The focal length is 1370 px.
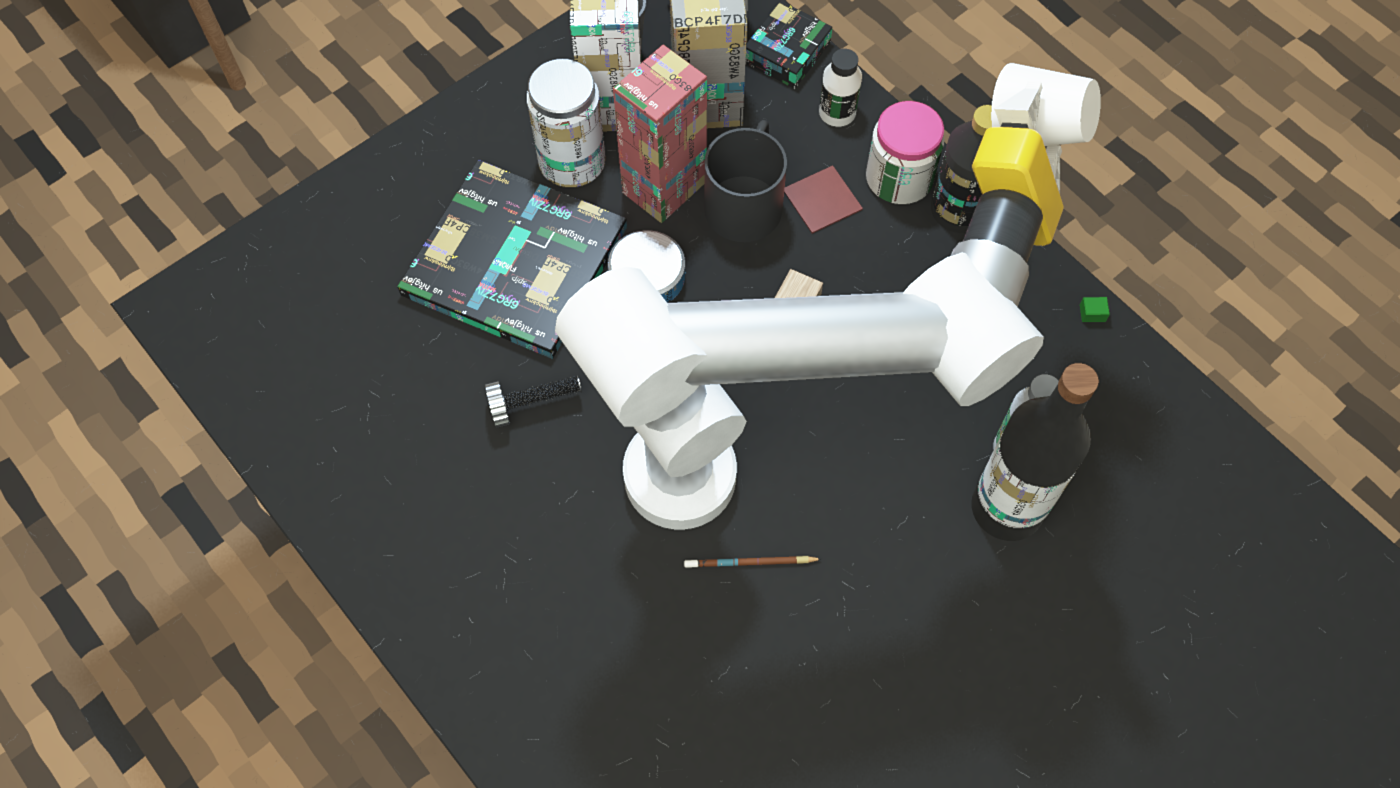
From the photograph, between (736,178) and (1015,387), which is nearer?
(1015,387)

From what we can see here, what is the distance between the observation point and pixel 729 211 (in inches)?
59.58

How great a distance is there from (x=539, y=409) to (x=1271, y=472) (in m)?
0.776

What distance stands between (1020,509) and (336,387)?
0.731 m

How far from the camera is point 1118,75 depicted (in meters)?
2.439

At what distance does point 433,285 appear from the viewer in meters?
1.515

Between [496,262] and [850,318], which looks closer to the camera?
[850,318]

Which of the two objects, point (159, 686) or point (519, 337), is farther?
point (159, 686)

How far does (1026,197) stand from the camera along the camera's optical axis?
1.189m

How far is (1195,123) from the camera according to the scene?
94.25 inches

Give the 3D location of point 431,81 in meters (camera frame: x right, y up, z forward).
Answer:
(-0.476, 0.554, 2.434)

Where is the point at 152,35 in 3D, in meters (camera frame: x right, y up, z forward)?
(-0.942, 0.617, 2.363)

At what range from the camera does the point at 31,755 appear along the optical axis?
1.930 m

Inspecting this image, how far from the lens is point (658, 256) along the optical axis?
4.972 ft

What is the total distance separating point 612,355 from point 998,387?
34.7cm

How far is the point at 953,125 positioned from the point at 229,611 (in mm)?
1430

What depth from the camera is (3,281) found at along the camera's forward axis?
2259 mm
